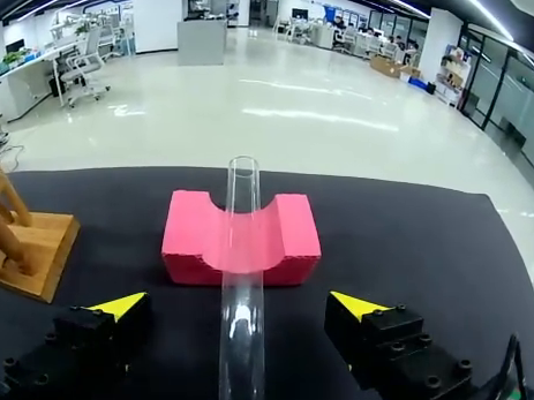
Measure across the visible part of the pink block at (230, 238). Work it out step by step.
True span ≈ 7.9 cm
Edge pixels: (164, 236), (319, 242)
Span in the image = √((319 − 164)² + (242 − 236)²) = 155 px
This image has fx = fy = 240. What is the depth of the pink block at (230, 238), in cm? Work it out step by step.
Distance from the camera = focal length × true span / span in the image = 240 × 7.9 / 155 = 12.2 cm
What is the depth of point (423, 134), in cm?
235.7
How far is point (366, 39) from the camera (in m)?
4.45
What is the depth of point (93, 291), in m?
0.13
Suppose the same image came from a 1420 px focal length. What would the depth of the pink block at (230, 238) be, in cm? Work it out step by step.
Distance from the camera = focal length × true span / span in the image = 1420 × 7.9 / 155 = 72.4 cm
